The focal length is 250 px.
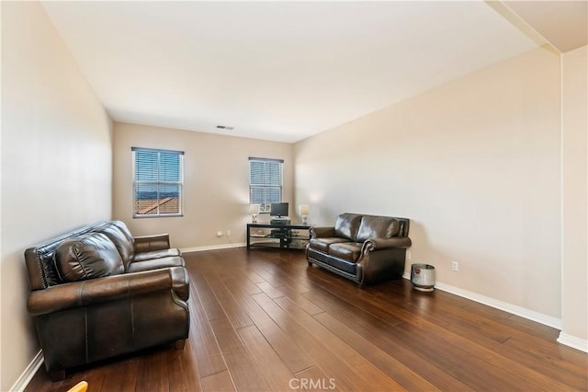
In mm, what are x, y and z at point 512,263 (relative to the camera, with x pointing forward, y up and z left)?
(2633, -724, -2339)

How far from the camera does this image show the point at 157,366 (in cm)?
179

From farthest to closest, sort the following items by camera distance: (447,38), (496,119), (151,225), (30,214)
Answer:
(151,225) > (496,119) > (447,38) > (30,214)

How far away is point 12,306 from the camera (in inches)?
60.9

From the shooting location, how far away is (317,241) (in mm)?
4156

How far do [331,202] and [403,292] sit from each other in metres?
2.54

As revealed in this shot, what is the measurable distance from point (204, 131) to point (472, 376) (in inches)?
223

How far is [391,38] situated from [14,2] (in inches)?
109

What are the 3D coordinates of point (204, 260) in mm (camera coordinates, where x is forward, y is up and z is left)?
(4668, -1231, 1703)

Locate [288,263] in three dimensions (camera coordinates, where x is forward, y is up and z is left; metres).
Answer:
(4.54, -1.25, 0.09)

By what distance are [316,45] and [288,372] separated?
110 inches

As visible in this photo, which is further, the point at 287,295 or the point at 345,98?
the point at 345,98

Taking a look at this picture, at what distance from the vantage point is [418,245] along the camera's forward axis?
357 cm

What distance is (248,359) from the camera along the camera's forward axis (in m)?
1.86

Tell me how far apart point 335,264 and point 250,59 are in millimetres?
2937

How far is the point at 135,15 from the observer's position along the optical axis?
6.46ft

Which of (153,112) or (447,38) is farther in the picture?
(153,112)

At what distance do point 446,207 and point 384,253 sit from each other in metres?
1.01

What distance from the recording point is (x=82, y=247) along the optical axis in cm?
189

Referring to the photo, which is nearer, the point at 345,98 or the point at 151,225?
the point at 345,98

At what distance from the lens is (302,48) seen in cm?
242

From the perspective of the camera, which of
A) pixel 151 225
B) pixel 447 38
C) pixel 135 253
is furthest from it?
pixel 151 225

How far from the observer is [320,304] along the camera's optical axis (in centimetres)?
281
